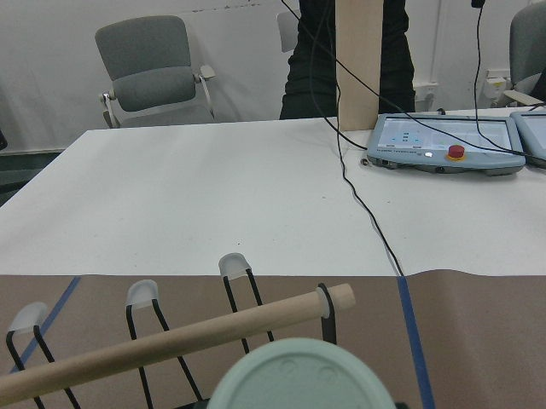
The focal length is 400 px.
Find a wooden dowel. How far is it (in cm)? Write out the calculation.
Location: (103, 362)
Edge pixels: (156, 334), (163, 359)
Size in pixels = sqrt((163 - 156)^2 + (359 - 334)^2) = 26 px
Actual size: about 1.3 cm
Distance = focal length * actual size / size in pixels = 400 * 1.3 / 26 = 20.0 cm
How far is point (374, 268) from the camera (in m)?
0.611
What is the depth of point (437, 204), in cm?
72.5
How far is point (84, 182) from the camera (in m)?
0.933
